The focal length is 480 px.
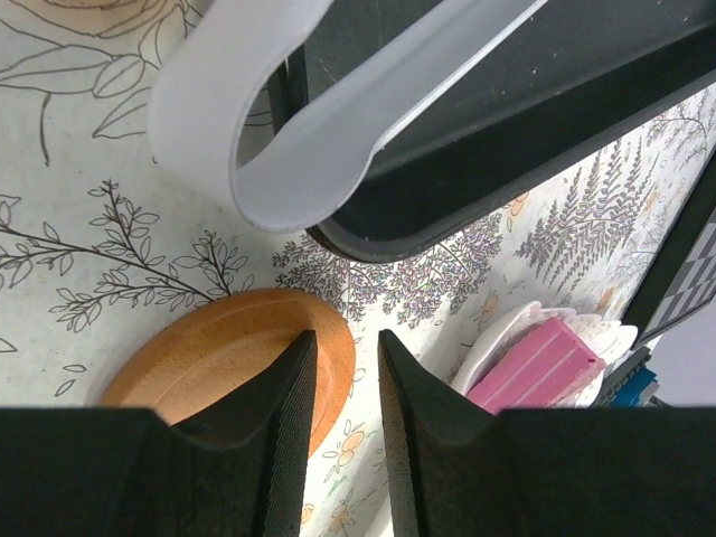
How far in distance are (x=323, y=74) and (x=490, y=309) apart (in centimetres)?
16.1

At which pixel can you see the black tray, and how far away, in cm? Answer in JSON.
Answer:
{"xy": [503, 101], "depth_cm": 17.0}

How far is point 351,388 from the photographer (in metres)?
0.19

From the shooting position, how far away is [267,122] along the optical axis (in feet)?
0.37

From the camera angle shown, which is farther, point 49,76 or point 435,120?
point 435,120

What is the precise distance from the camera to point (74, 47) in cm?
8.3

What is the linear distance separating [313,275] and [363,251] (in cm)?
3.4

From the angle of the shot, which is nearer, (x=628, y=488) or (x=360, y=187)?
(x=628, y=488)

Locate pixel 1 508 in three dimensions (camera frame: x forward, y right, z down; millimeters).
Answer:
(30, -22, 15)

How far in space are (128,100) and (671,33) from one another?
9.91 inches

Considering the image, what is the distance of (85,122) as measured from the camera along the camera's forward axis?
0.09 meters

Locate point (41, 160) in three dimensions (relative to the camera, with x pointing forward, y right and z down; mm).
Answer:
(87, -58, -20)

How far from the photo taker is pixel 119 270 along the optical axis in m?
0.11

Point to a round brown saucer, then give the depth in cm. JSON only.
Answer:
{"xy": [224, 358], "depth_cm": 13.0}

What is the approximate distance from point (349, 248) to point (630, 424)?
0.282ft

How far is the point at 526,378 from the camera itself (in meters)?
0.25

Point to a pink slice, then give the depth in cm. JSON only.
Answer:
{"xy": [543, 364], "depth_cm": 24.7}

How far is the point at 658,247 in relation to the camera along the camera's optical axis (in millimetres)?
405

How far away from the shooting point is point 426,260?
0.19m

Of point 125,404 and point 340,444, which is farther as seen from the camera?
point 340,444
